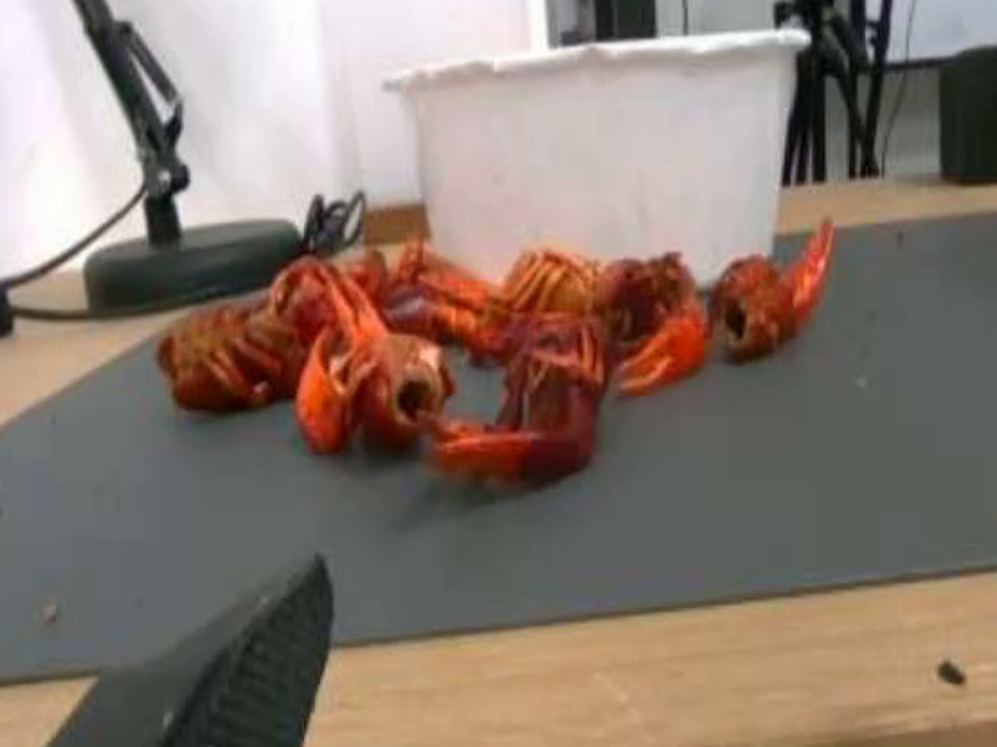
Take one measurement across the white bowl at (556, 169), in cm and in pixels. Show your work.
Physical size ~ 17.7 cm
Endpoints: (424, 180), (781, 153)
Size in pixels = sqrt((781 - 424)**2 + (180 - 153)**2) = 358 px
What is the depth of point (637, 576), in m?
0.202
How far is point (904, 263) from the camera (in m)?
0.454
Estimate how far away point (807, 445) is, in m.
0.257
